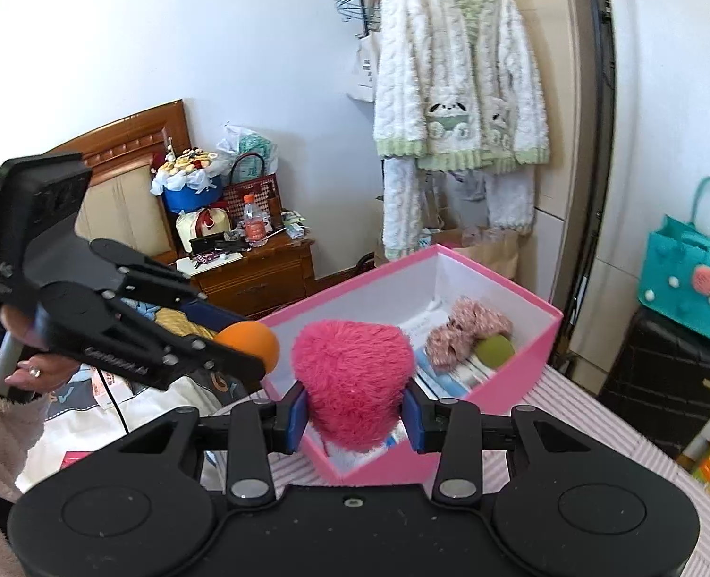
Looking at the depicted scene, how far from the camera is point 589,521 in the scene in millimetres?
38

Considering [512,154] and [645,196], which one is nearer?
[645,196]

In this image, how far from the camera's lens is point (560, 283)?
47.89 inches

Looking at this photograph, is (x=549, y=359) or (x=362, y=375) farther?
(x=549, y=359)

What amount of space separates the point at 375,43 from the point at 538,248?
97.9cm

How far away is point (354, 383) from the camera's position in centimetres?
12.5

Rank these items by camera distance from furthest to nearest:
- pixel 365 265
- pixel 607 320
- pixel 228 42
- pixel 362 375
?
pixel 365 265, pixel 228 42, pixel 607 320, pixel 362 375

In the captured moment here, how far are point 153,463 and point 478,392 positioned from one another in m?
0.261

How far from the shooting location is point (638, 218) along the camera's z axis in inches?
29.00

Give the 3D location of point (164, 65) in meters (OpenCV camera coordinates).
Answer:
(-0.683, -0.822, 0.952)

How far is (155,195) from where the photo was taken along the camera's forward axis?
1.054 metres

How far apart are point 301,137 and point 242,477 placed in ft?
4.807

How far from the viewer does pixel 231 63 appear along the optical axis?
1066 mm

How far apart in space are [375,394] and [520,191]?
1.195m

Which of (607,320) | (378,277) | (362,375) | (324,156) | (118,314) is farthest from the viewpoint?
(324,156)

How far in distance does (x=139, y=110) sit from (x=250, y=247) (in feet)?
2.288

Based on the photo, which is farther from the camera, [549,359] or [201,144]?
[201,144]

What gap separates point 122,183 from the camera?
3.294 feet

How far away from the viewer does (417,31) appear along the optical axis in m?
0.710

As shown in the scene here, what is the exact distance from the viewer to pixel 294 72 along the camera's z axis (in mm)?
1194

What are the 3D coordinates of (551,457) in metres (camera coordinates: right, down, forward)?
(0.042, 0.035, 0.060)

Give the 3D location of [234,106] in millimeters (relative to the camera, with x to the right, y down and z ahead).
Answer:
(-455, -704, 1162)

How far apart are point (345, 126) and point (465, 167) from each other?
0.711 meters
